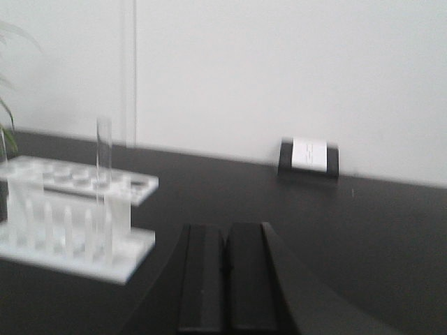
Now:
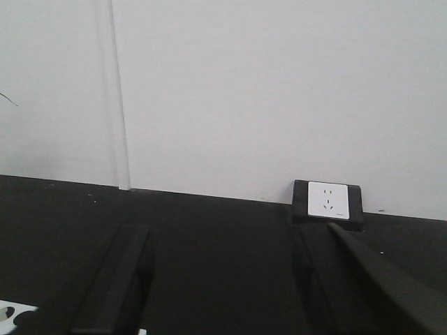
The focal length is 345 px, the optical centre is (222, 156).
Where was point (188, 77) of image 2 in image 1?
[196, 42]
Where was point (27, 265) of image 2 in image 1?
hidden
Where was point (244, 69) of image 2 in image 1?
[244, 37]
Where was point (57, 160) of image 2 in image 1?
[72, 115]
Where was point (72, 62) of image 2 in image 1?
[97, 26]
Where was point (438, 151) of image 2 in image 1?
[404, 115]
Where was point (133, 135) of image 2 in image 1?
[144, 93]
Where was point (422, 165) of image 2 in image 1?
[391, 127]
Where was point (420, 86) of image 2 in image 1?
[389, 57]
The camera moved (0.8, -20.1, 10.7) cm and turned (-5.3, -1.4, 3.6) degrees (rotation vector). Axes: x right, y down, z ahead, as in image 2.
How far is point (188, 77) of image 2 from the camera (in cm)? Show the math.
Same point in image 1: (196, 42)
Lens distortion: small
Without the rotation = (196, 42) rotated by (5.3, 1.4, -3.6) degrees = (195, 7)
Shift in y = 7 - 77 = -70 px
Pixels from centre = 7 - 156 = -149 px
Depth = (focal length * move down - pixels from centre * move ahead) / shift = (345 * (-20.1) - (-149) * 10.7) / (-70) = (-6934.5 - (-1594.3)) / (-70) = -5340.2 / (-70) = 76.3 cm
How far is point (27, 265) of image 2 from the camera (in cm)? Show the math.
Same point in image 1: hidden, so can't triangulate
Depth by eye ~ 62.4 cm
